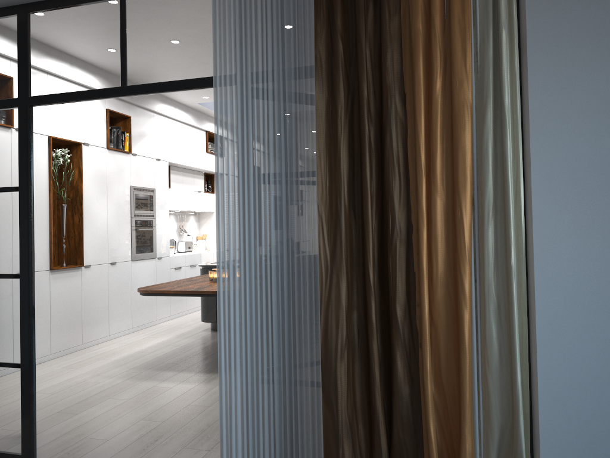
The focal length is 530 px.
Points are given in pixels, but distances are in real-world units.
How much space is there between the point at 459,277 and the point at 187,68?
1770 millimetres

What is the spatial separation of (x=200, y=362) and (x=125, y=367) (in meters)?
0.73

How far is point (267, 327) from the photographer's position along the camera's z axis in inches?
94.9

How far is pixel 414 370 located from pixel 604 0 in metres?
1.65

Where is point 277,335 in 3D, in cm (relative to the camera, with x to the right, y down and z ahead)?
(-12, 54, 239)

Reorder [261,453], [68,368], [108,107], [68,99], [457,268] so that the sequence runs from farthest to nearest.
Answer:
1. [108,107]
2. [68,368]
3. [68,99]
4. [261,453]
5. [457,268]

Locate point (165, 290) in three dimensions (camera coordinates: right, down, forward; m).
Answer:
(-1.31, 0.70, 4.93)

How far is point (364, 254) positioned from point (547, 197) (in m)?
0.77

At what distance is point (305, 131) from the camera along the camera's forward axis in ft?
7.72

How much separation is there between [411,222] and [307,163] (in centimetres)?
53

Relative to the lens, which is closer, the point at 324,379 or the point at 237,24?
the point at 324,379

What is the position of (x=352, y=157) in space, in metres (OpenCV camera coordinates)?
(0.20, -0.24, 2.22)

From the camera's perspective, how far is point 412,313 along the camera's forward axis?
2.16m

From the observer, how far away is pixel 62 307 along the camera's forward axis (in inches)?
228

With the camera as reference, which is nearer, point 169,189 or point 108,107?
point 108,107

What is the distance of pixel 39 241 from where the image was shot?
551cm

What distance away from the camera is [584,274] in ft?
6.82

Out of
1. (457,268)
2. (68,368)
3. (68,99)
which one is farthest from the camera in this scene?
(68,368)

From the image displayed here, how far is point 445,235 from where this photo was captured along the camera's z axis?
84.4 inches

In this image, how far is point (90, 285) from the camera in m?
6.26

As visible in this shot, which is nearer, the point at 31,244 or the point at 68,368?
the point at 31,244

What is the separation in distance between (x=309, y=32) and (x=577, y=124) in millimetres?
1187

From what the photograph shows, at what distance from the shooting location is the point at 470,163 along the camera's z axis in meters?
2.09
